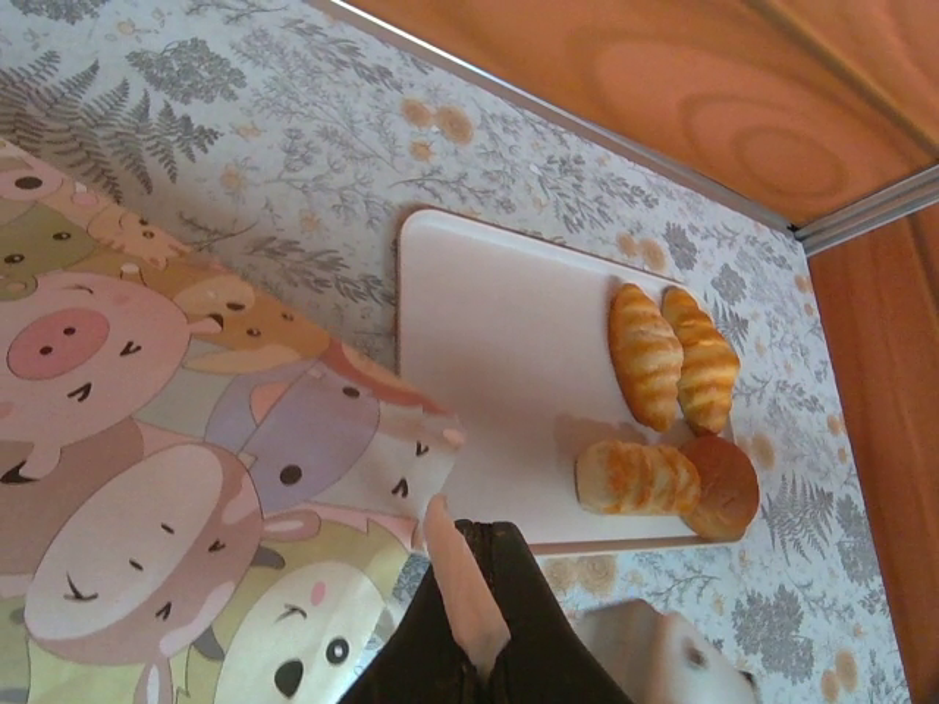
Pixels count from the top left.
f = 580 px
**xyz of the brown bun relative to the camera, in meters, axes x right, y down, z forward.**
(0.222, 0.121, 0.501)

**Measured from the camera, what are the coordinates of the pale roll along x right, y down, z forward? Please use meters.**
(0.129, 0.101, 0.445)

